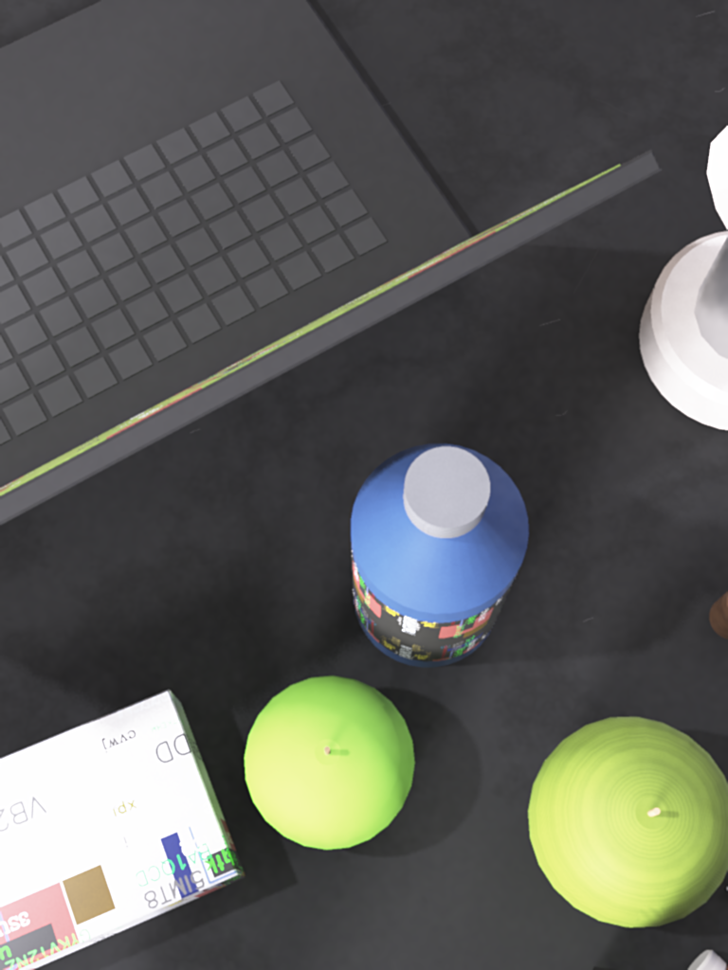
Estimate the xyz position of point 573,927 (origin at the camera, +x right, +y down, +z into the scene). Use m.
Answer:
(0.090, 0.191, 0.551)

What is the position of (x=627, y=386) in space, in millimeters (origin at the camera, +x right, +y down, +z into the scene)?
(131, -49, 631)

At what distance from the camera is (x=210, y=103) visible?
66.9 cm

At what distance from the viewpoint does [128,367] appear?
62.1cm

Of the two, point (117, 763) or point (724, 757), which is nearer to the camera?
point (117, 763)

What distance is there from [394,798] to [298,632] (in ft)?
0.34

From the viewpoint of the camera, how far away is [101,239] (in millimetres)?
644

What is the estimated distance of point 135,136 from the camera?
66.3cm

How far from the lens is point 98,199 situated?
650 millimetres

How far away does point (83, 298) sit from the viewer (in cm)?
63.2

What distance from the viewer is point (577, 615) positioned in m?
0.59

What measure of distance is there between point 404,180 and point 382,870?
33.9cm

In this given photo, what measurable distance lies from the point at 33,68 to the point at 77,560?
27.0 centimetres

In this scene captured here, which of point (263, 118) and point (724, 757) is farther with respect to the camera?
point (263, 118)

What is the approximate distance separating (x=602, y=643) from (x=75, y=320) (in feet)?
0.98

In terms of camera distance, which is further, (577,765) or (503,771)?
(503,771)

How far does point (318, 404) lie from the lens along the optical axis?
62.8 centimetres

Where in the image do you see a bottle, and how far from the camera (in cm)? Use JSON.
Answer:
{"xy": [435, 552], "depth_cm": 46.3}
